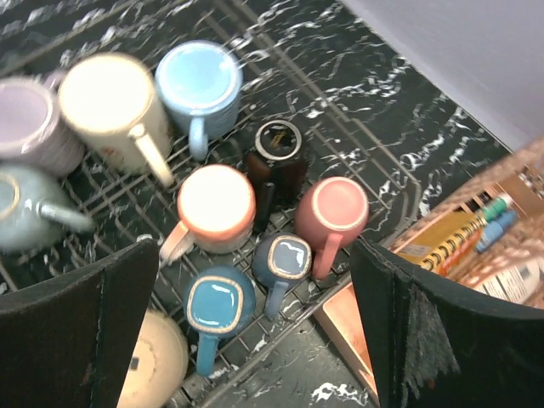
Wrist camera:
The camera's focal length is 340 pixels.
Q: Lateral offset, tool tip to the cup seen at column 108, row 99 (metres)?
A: 0.163 left
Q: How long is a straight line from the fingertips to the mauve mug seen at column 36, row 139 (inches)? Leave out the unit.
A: 13.5
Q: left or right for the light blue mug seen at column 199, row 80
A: left
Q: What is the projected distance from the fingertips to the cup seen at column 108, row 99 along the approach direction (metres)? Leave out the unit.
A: 0.235
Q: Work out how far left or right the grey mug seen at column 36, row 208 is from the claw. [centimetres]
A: 23.8 left
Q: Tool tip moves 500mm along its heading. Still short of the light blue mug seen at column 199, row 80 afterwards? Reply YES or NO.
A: NO
